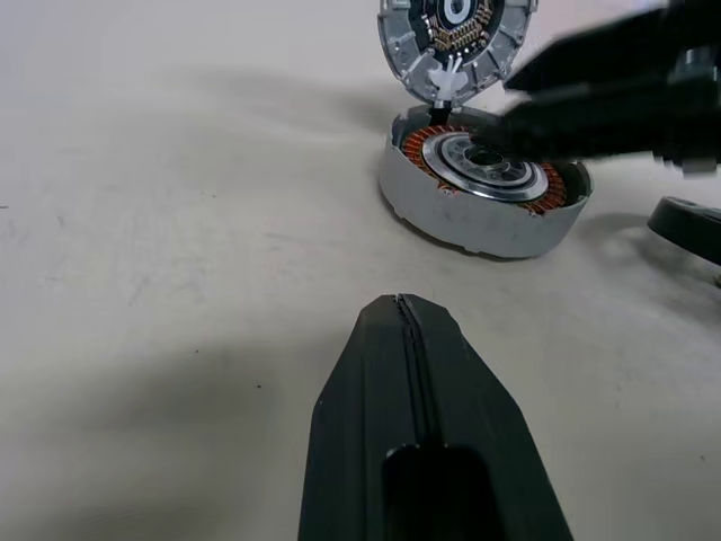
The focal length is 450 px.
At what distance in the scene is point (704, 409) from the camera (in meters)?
0.146

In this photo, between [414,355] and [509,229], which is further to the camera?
[509,229]

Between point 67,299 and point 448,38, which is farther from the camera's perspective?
point 448,38

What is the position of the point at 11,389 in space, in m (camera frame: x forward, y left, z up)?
(0.112, 0.090, -0.030)

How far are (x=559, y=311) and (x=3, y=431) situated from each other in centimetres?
17.6

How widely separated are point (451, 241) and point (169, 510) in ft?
0.442

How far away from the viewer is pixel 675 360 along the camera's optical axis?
0.161 metres

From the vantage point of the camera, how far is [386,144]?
0.194m

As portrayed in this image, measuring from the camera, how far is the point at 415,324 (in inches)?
3.11

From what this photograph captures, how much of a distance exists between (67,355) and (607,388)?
166 millimetres

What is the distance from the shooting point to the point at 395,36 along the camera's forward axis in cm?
19.9

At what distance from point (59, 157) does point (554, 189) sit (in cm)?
21.6

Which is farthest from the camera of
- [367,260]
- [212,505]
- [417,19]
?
[417,19]

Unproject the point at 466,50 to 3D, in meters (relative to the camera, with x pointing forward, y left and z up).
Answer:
(0.224, -0.054, 0.113)

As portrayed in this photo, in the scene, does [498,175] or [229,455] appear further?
[498,175]

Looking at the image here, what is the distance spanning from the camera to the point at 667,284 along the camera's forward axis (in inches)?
7.68

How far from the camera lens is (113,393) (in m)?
0.115

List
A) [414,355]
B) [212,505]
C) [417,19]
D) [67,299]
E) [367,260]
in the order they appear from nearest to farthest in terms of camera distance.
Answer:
[414,355], [212,505], [67,299], [367,260], [417,19]

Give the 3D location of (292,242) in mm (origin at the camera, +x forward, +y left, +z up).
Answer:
(171, 26, 11)

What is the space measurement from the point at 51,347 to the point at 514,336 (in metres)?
0.145

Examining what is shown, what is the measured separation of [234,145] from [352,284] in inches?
4.14

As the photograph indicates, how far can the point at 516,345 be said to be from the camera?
0.153 meters

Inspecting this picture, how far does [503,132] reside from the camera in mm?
179
